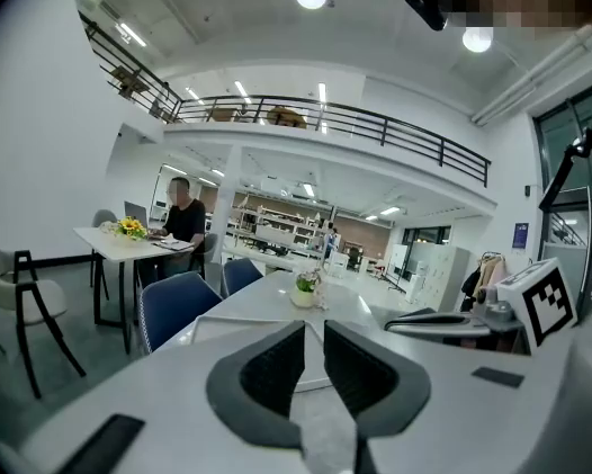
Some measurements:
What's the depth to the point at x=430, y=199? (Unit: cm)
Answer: 328.7 cm
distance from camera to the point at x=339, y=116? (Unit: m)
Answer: 2.893 m
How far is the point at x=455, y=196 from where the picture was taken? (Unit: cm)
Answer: 240.5 cm
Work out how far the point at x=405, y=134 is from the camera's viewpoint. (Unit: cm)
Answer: 266.3 cm
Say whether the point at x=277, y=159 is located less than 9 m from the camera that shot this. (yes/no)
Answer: yes
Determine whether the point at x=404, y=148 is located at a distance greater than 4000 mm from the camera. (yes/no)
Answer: no
